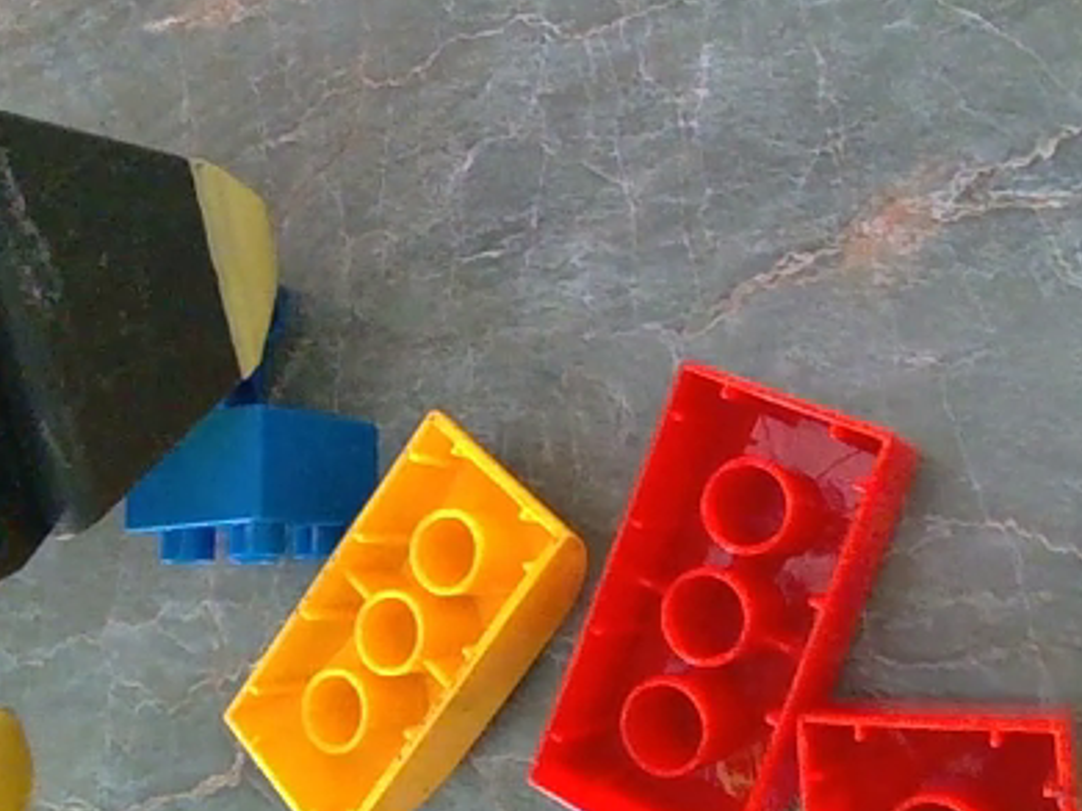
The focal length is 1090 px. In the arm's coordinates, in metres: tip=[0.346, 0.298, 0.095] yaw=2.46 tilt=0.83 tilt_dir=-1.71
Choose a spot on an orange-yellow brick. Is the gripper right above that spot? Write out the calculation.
Orange-yellow brick: pixel (402, 629)
Going straight down, the gripper lands at: (778, 714)
Error right in the image ~ -0.064 m
Error up in the image ~ 0.010 m
Image right, in the arm's axes = (cos(yaw), sin(yaw)) = (cos(2.46), sin(2.46)) = (-0.777, 0.630)
Image up, in the arm's axes = (-sin(yaw), cos(yaw)) = (-0.630, -0.777)
Move = error right * image right + error up * image up = -0.064 * (-0.777, 0.630) + 0.010 * (-0.630, -0.777) = (0.043, -0.048) m
Target = tip + move = (0.346, 0.298) + (0.043, -0.048) = (0.389, 0.250) m
Length of the move = sqrt(0.043**2 + (-0.048)**2) = 0.064 m
Lined up (within 0.02 m)? 0.064 >= 0.02, so no
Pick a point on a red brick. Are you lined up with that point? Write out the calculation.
Red brick: pixel (726, 618)
Going straight down, the gripper lands at: (778, 714)
Error right in the image ~ -0.010 m
Error up in the image ~ 0.012 m
Image right, in the arm's axes = (cos(yaw), sin(yaw)) = (cos(2.46), sin(2.46)) = (-0.777, 0.630)
Image up, in the arm's axes = (-sin(yaw), cos(yaw)) = (-0.630, -0.777)
Move = error right * image right + error up * image up = -0.010 * (-0.777, 0.630) + 0.012 * (-0.630, -0.777) = (0.000, -0.016) m
Target = tip + move = (0.346, 0.298) + (0.000, -0.016) = (0.346, 0.282) m
Length of the move = sqrt(0.000**2 + (-0.016)**2) = 0.016 m
Lined up (within 0.02 m)? 0.016 < 0.02, so yes
